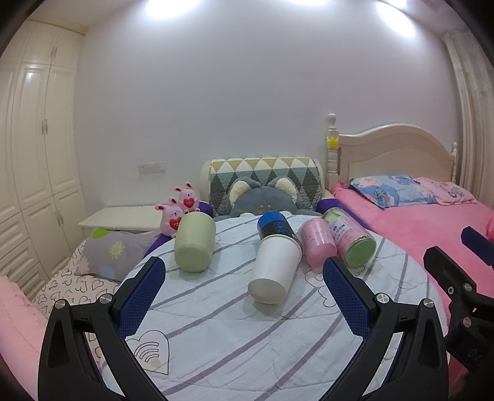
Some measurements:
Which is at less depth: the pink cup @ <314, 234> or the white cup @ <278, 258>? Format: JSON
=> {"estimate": "white cup"}
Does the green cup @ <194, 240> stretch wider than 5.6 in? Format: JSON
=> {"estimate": false}
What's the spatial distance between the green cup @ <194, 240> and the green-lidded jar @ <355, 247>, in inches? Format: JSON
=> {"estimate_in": 10.6}
